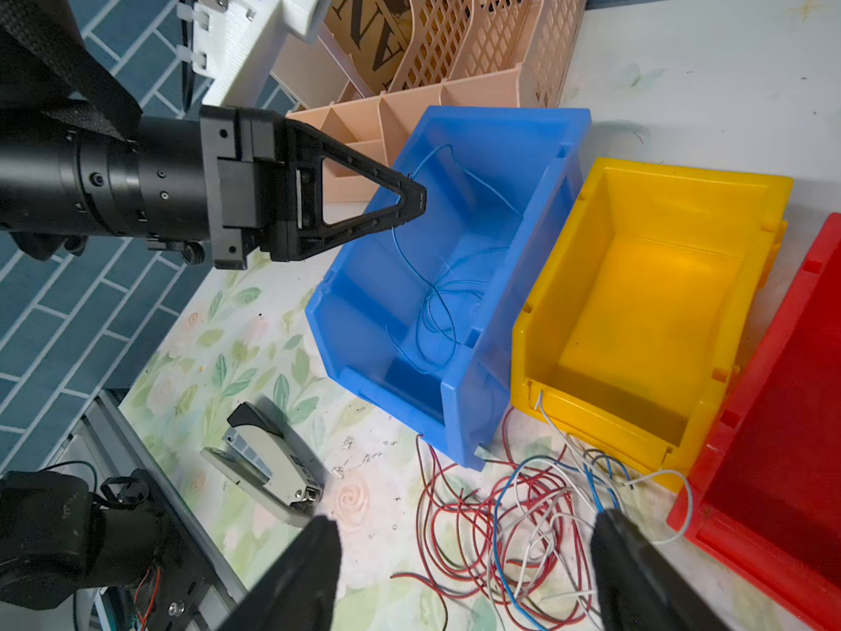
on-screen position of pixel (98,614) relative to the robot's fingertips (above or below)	below
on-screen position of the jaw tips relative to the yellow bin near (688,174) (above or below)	below
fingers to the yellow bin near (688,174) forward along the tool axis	20.6 centimeters
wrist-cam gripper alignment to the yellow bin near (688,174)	right by 15.2 centimeters and up by 4.3 centimeters
